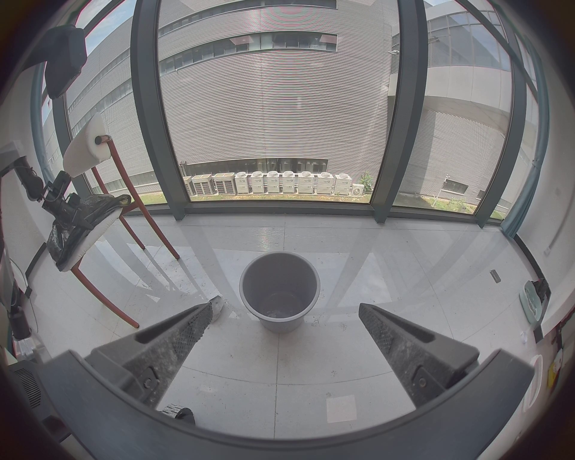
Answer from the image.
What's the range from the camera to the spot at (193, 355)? ~0.425 m
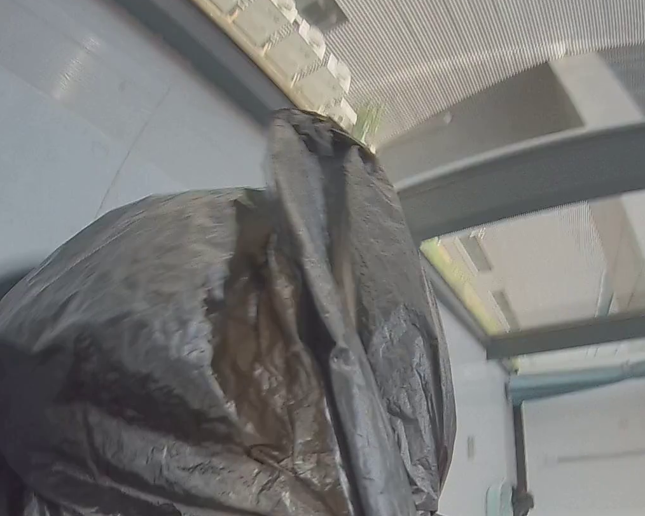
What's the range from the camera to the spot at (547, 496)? ~1.677 m
